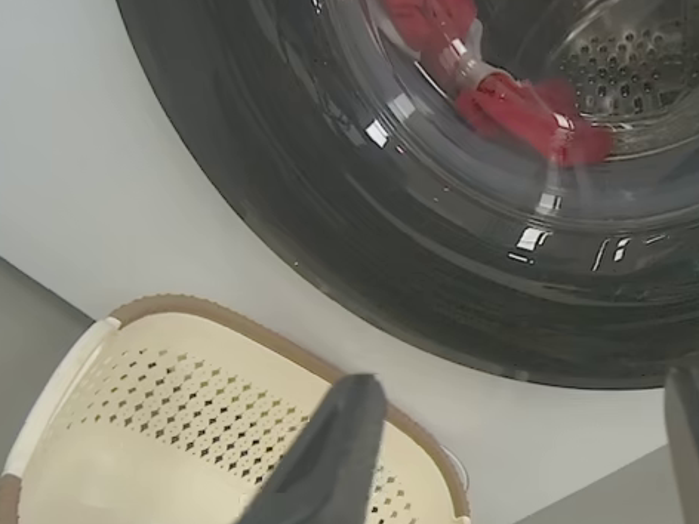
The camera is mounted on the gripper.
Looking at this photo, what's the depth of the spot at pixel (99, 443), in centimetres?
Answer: Along the camera's viewing axis, the spot at pixel (99, 443) is 56.0cm out.
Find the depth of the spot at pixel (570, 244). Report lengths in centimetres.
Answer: Seen from the camera, the spot at pixel (570, 244) lies at a depth of 40.9cm.
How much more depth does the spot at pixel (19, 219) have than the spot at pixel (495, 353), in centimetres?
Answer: Along the optical axis, the spot at pixel (19, 219) is offset behind the spot at pixel (495, 353) by 12.4cm.
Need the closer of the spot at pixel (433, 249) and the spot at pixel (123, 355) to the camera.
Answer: Between the spot at pixel (123, 355) and the spot at pixel (433, 249), the nearer to the camera turns out to be the spot at pixel (433, 249).
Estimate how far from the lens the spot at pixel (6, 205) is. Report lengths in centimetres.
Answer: The depth of the spot at pixel (6, 205) is 55.4cm.
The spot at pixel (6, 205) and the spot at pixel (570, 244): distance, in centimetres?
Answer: Going straight from the spot at pixel (6, 205) to the spot at pixel (570, 244) covers 38.5cm.
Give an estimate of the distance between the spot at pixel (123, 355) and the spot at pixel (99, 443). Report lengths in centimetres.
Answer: The distance from the spot at pixel (123, 355) to the spot at pixel (99, 443) is 9.0cm.
